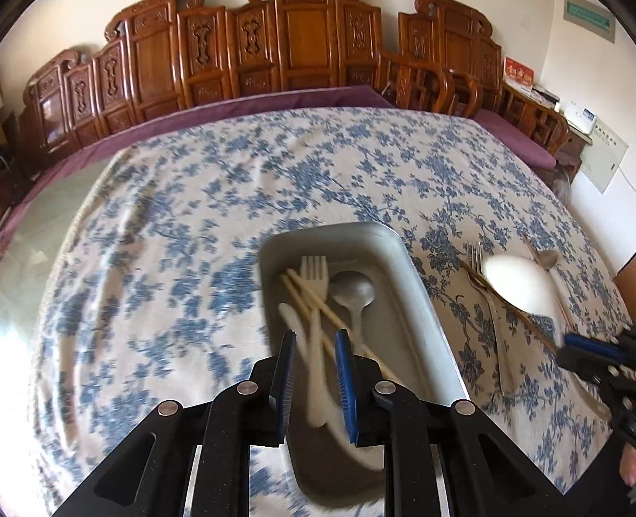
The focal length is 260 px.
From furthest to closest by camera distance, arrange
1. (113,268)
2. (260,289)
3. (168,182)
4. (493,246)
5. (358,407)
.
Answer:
(168,182), (493,246), (113,268), (260,289), (358,407)

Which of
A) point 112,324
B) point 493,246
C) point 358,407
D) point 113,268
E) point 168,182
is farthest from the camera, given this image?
point 168,182

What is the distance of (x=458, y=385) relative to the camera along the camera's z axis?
0.14 metres

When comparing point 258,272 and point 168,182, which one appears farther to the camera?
point 168,182

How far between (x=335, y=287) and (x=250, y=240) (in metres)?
0.11

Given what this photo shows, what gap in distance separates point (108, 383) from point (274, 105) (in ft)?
3.26

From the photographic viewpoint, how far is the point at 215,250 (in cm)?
27.8

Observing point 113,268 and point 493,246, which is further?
point 493,246

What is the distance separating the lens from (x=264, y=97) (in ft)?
3.08

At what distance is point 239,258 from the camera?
0.27m

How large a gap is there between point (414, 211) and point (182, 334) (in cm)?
30.7

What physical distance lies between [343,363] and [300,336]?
0.12 meters

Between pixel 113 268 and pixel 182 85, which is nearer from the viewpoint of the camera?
pixel 113 268

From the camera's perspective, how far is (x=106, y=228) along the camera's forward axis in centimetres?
30.7

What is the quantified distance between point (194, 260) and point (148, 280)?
6.0cm

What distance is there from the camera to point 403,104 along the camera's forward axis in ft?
2.85

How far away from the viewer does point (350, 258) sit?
0.850 feet

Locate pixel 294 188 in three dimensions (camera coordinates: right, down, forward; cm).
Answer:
(-3.2, -9.5, 34.7)

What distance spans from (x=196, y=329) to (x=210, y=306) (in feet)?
0.09

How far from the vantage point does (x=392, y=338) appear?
219 millimetres

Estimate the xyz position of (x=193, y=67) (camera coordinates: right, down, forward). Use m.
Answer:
(-0.553, -0.867, 0.845)

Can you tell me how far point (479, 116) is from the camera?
925mm

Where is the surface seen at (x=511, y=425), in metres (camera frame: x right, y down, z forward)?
(0.182, 0.152, 0.156)
